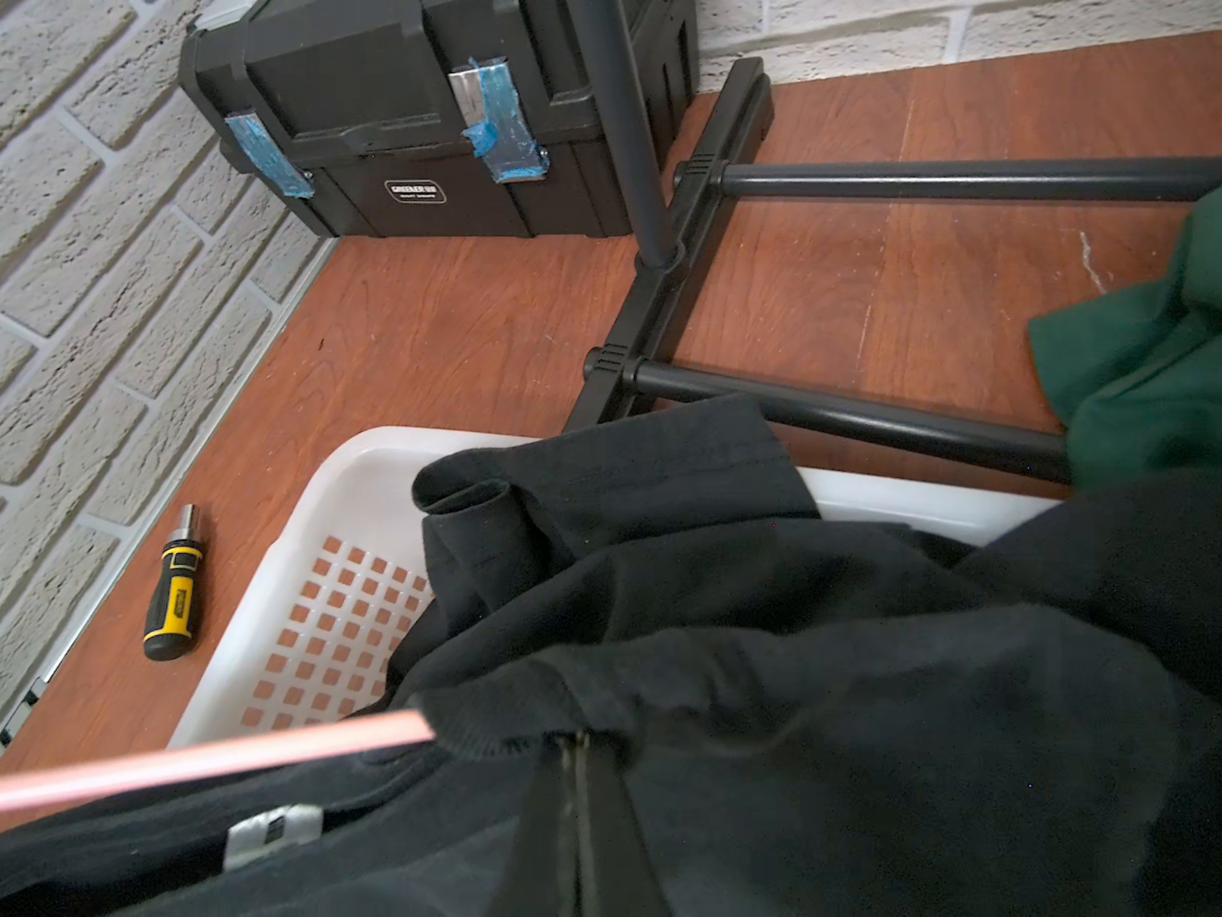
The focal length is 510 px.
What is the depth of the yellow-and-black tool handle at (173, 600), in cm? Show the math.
Actual size ≈ 11.8 cm
Endpoints: (167, 660), (184, 507)
Size in pixels = sqrt((184 - 167)^2 + (660 - 507)^2) = 154 px
Depth = focal length * actual size / size in pixels = 510 * 11.8 / 154 = 39.1 cm
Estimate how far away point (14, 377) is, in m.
0.43
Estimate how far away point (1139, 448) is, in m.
0.19
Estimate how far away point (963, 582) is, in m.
0.15
